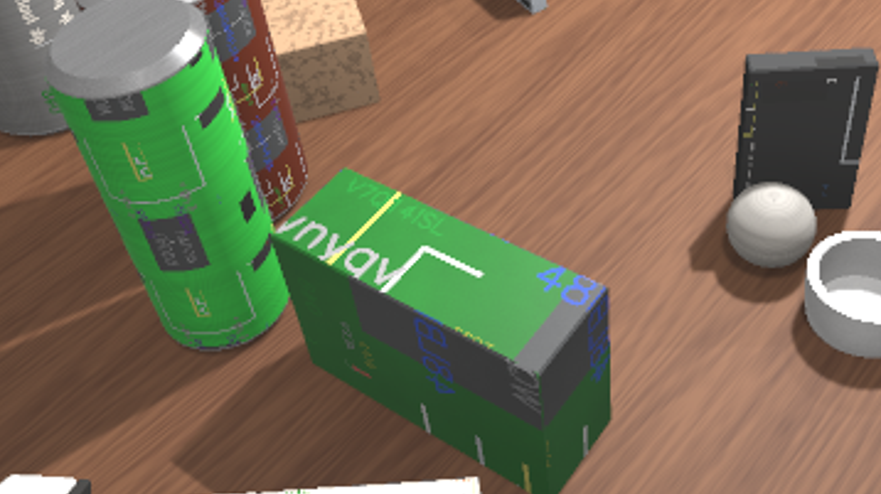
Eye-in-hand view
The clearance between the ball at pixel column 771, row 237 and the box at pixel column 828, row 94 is 6 mm.
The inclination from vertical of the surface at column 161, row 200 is 0 deg.
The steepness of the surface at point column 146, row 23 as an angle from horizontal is 0 deg.
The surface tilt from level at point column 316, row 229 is 0 deg.
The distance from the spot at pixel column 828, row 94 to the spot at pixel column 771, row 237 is 55 mm.
